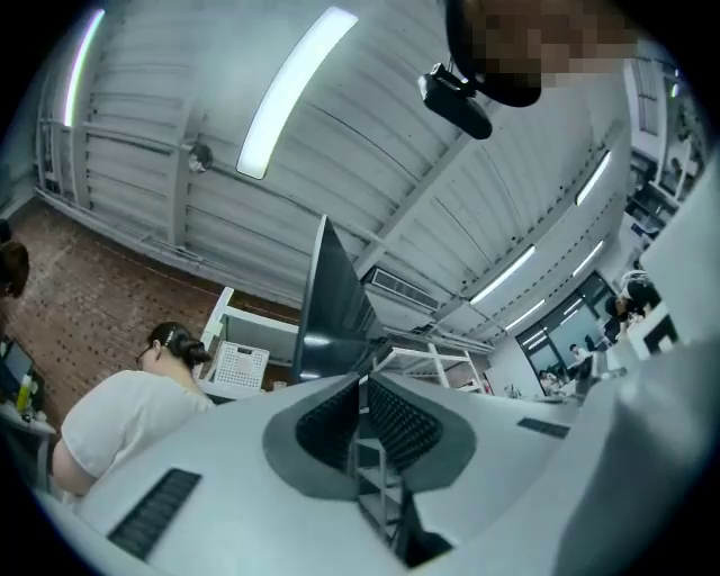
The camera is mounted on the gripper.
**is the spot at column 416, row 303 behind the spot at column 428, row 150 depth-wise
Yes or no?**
yes

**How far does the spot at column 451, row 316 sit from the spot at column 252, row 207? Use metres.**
3.79 metres

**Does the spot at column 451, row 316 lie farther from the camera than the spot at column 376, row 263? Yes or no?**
yes

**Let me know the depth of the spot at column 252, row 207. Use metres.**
1.39 metres

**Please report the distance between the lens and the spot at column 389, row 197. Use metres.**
1.51 metres

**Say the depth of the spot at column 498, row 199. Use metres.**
1.58 metres

